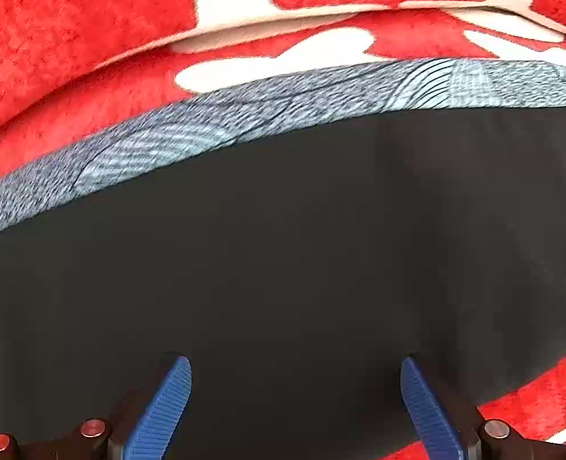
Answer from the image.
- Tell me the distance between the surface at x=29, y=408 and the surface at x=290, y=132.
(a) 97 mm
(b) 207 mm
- b
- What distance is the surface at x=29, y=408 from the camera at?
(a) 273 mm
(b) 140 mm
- b
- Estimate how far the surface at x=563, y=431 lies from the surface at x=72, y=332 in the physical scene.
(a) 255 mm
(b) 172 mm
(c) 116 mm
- a
